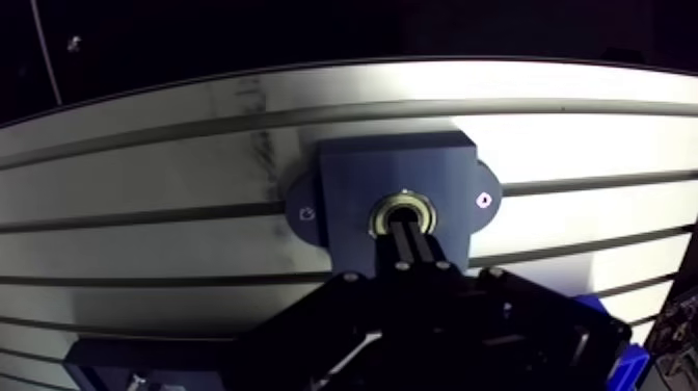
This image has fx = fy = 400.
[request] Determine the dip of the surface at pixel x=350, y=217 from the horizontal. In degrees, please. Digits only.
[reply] 5
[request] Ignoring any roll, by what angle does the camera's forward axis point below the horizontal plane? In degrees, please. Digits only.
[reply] 64
